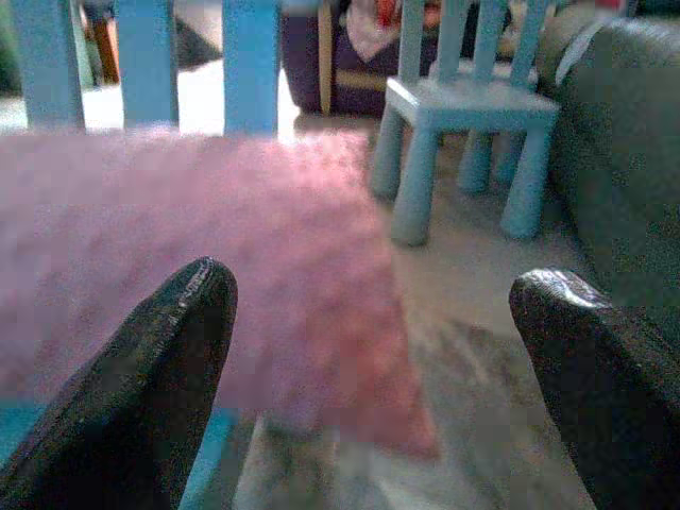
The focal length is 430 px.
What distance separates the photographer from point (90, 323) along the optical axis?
15.8 centimetres

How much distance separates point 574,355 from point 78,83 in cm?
46.6

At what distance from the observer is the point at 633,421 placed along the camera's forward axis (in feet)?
0.212

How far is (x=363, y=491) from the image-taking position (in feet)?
1.649

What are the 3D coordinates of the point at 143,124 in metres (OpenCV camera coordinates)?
(-0.173, -0.120, 0.377)

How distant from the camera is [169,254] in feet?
0.546

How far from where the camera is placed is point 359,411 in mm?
170

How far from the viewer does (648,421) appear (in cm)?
6.2

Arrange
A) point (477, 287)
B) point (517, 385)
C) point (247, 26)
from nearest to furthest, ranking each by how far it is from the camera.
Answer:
point (247, 26), point (517, 385), point (477, 287)

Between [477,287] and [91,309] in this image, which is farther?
[477,287]

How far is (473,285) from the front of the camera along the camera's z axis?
0.834 metres

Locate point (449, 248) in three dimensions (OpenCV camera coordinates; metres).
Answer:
(0.242, -0.024, 0.940)

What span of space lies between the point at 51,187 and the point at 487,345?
0.667 meters

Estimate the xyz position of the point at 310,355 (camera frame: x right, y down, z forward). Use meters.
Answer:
(-0.011, 0.037, 0.167)

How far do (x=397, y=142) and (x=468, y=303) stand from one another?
1.589 ft

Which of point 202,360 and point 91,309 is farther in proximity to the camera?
point 91,309

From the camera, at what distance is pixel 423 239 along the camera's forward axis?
3.094 feet

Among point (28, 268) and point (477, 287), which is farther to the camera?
point (477, 287)

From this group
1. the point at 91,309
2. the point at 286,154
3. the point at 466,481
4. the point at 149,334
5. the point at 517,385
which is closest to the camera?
the point at 149,334

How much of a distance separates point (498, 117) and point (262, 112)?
637 mm

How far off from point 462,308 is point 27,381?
71.1cm

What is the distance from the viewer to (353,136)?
0.994 feet

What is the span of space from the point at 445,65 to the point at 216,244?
101.9 centimetres
